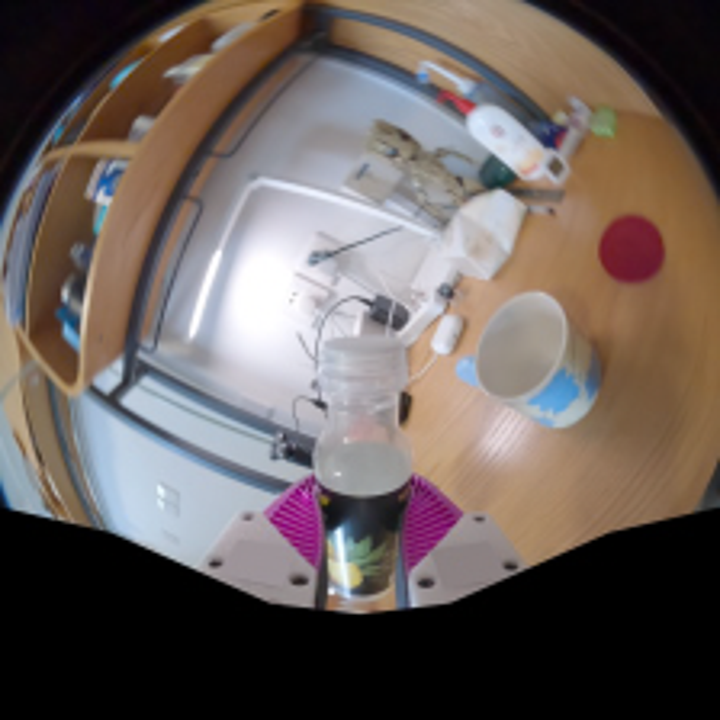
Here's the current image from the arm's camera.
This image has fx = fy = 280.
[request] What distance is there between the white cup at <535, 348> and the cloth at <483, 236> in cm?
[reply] 20.6 cm
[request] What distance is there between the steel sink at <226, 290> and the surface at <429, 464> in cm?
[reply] 50.6 cm
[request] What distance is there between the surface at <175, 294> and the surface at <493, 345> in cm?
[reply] 62.3 cm
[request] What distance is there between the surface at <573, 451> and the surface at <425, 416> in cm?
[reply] 23.2 cm
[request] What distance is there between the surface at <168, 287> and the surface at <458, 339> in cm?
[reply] 49.4 cm
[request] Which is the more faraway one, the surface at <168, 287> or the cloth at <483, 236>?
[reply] the surface at <168, 287>
